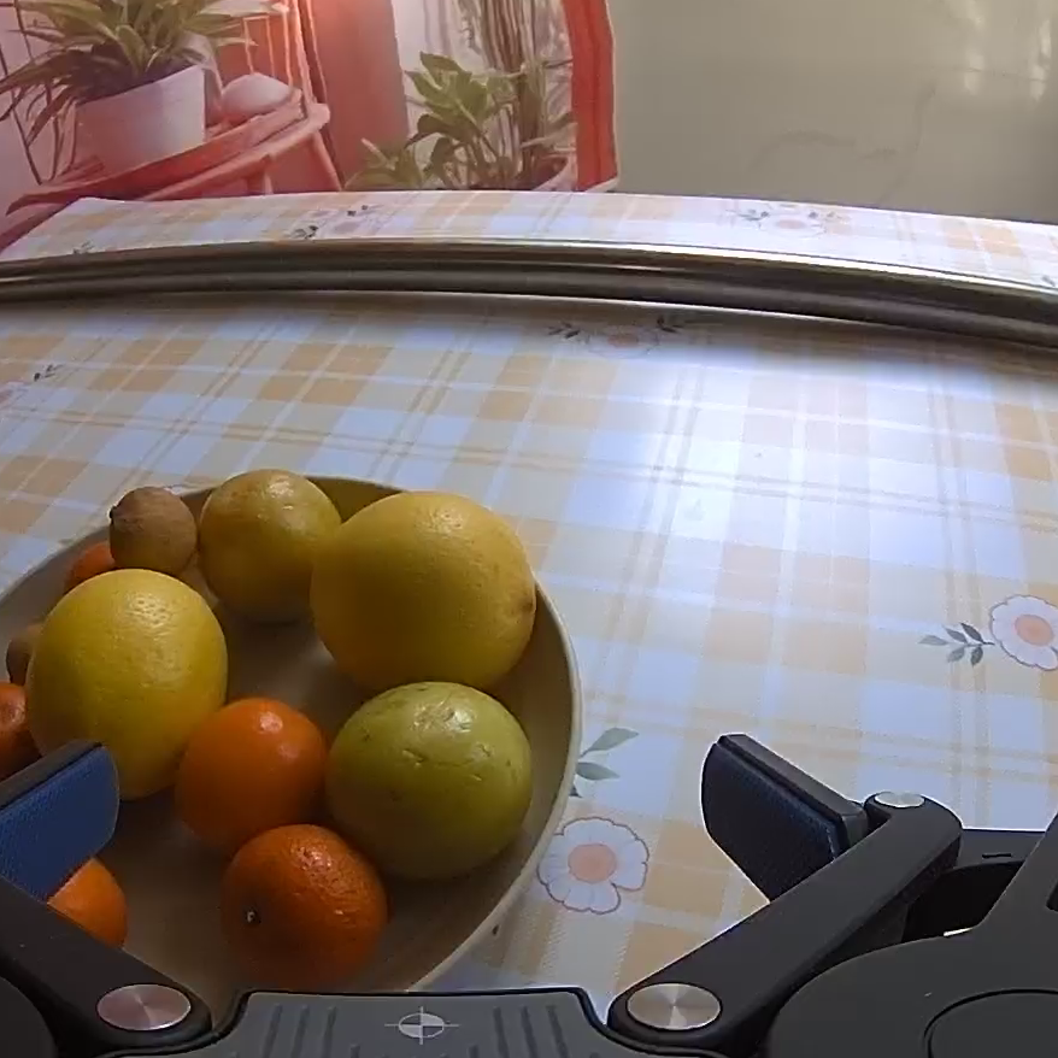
narrower than 60 mm, the greenish citrus? (Y/N)
Y.
What is the distance between the camera and the greenish citrus, in mm? Number only.
188
Tell me the distance from the viewpoint to the pale bowl. Use mm. Number only.
225
